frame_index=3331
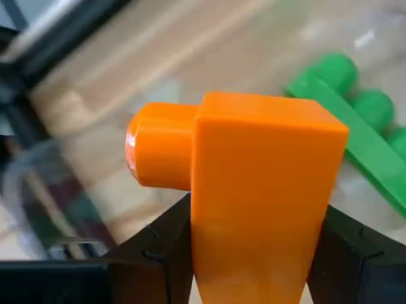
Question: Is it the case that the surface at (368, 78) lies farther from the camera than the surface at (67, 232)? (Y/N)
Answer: N

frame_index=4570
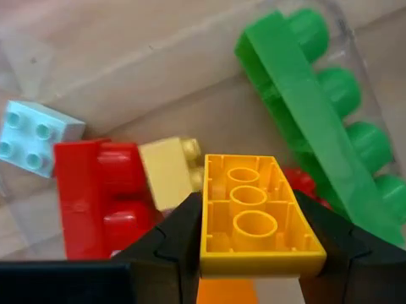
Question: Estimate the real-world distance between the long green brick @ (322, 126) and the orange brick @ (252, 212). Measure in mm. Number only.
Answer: 64

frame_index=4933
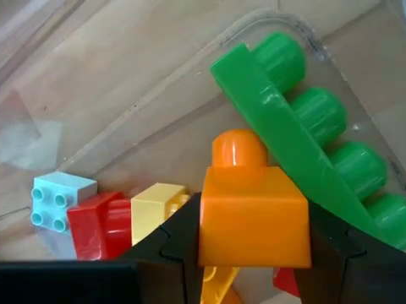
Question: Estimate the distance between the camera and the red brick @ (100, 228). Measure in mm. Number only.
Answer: 154

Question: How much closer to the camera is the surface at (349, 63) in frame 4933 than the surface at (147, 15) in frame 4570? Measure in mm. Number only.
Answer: 24

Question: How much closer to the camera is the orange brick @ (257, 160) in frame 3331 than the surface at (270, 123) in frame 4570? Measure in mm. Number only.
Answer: 89

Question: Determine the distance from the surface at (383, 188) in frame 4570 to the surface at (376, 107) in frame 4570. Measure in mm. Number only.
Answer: 49

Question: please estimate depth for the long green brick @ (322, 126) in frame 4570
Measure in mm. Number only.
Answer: 121

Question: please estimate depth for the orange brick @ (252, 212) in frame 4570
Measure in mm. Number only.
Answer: 80

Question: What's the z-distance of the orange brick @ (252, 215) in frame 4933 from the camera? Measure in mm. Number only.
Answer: 76

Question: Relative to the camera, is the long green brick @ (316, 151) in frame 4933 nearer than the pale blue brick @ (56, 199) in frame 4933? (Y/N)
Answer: Y

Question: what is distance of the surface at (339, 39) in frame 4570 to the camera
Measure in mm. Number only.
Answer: 148

